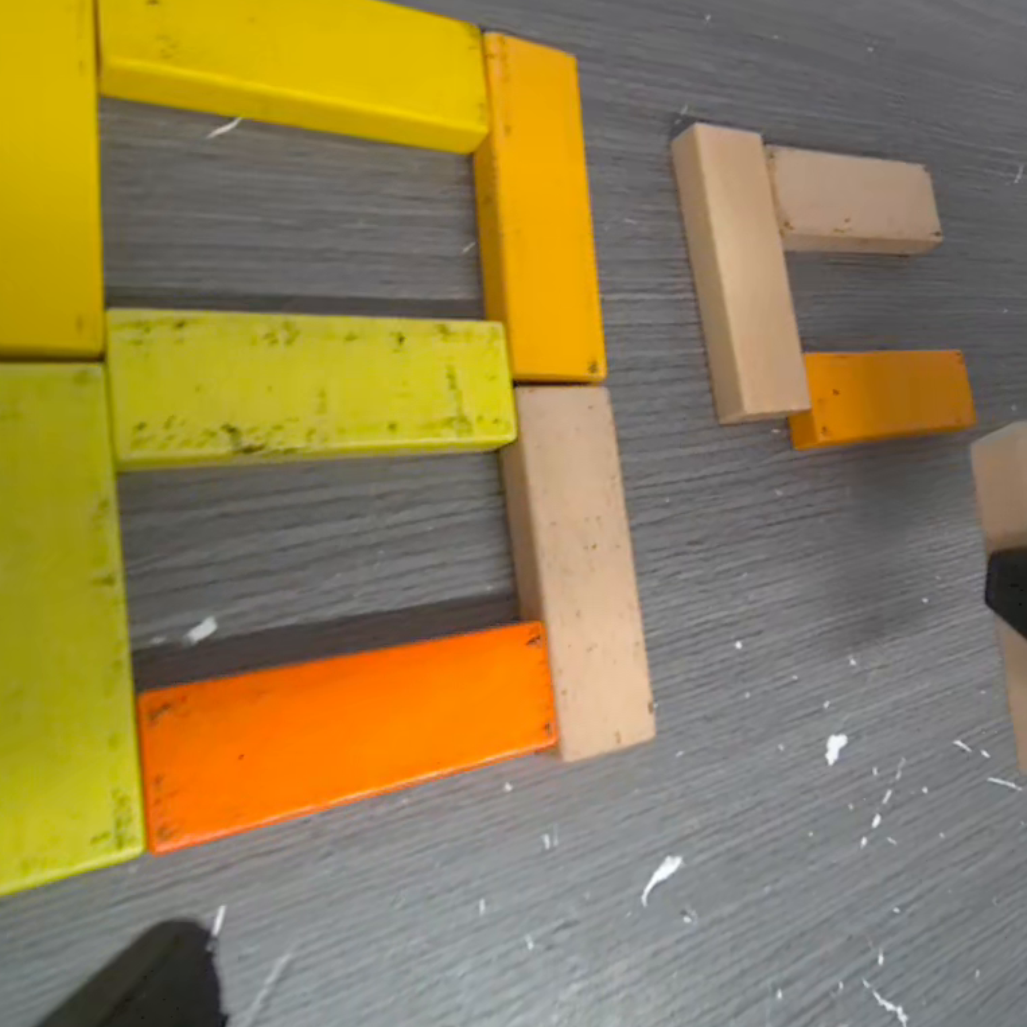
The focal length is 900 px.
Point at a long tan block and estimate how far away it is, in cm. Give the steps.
Position in the image: (726, 190)
Edge pixels: (714, 127), (765, 417)
Size in pixels = √((765 - 714)² + (417 - 127)²) = 294 px
Physical size ≈ 8.9 cm
Depth = focal length × physical size / size in pixels = 900 × 8.9 / 294 = 27.2 cm
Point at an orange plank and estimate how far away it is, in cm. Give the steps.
Position in the image: (268, 746)
Edge pixels: (143, 774), (552, 699)
Size in pixels = √((552 - 143)² + (774 - 699)²) = 416 px
Physical size ≈ 8.8 cm
Depth = focal length × physical size / size in pixels = 900 × 8.8 / 416 = 19.0 cm
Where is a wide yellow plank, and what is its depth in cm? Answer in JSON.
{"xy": [16, 420], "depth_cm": 16.9}
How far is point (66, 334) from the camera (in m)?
0.176
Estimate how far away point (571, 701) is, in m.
0.224
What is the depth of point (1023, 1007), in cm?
32.2
